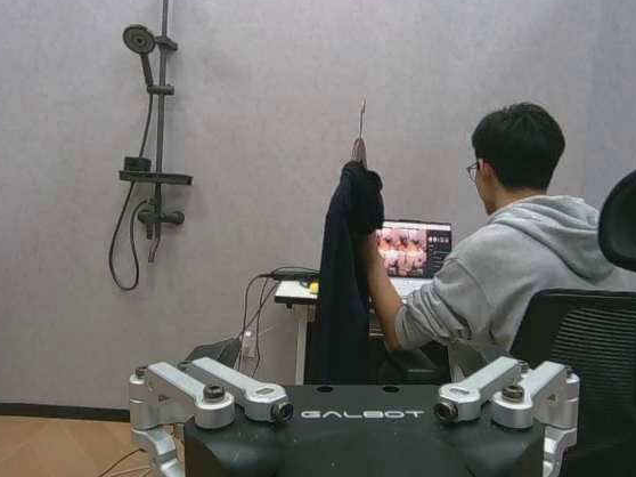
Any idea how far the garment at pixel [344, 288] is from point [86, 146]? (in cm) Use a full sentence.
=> From the garment at pixel [344, 288] to point [86, 146] it is 157.0 cm.
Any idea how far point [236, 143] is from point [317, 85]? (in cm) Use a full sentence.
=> From point [236, 143] to point [317, 85] it is 42.6 cm.
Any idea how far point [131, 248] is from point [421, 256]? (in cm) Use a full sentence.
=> From point [131, 248] to point [421, 256] it is 124.3 cm.
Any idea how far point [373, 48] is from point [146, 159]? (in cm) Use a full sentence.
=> From point [373, 48] to point [146, 159] it is 106.0 cm.
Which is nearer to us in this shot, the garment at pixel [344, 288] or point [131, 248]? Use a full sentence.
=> Between the garment at pixel [344, 288] and point [131, 248], the one that comes first in depth is the garment at pixel [344, 288].
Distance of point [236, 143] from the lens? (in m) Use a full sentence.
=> Point [236, 143] has a depth from the camera of 1.933 m.
